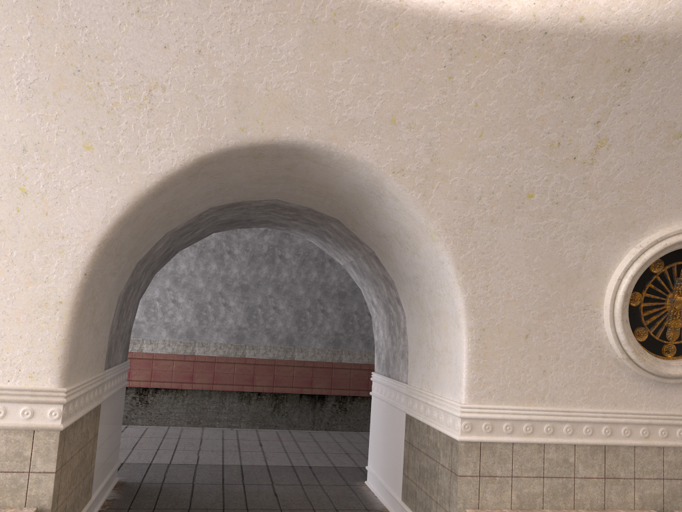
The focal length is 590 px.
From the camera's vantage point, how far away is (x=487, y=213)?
4.07m

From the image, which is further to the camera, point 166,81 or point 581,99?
point 581,99

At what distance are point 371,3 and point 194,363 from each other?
9.77 metres

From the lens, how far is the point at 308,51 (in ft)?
11.0

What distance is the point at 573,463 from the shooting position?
14.4 ft

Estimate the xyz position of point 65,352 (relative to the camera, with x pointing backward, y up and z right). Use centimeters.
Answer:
(-378, -62, -176)

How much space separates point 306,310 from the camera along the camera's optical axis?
1219 cm

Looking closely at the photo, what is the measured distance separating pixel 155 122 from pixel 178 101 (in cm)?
19

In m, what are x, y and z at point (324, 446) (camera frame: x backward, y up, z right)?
(-8.49, -2.73, -0.24)

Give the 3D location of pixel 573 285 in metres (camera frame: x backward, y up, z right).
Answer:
(-4.36, -0.22, 1.72)

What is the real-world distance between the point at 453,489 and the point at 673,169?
273 cm

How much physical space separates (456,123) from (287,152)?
1.11 meters

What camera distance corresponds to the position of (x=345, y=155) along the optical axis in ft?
12.4

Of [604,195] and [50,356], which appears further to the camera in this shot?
[604,195]

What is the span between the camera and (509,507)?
4247mm

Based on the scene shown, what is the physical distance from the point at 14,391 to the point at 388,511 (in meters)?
3.55

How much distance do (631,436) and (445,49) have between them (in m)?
3.21

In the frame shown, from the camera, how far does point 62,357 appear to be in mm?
3772

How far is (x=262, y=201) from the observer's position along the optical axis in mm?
5522

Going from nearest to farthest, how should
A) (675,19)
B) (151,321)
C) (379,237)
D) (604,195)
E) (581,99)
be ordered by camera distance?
(675,19), (581,99), (604,195), (379,237), (151,321)

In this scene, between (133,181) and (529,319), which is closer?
(133,181)

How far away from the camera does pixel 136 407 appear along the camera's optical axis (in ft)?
38.0

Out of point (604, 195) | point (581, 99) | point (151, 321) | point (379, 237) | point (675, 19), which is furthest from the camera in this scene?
point (151, 321)
